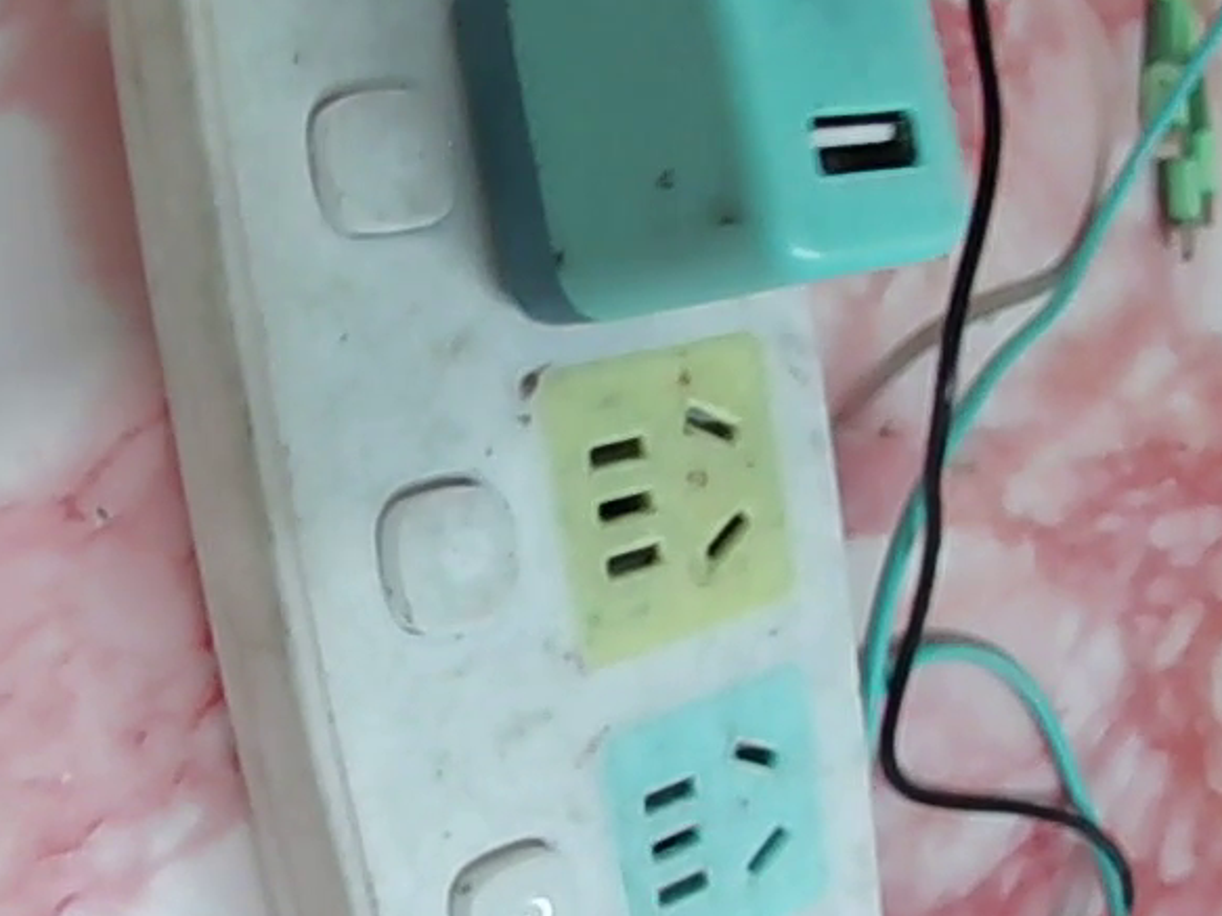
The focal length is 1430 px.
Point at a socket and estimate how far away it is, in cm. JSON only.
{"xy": [613, 552], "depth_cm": 16.1}
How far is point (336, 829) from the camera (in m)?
0.143
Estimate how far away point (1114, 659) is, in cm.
27.3
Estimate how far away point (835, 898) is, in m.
0.185
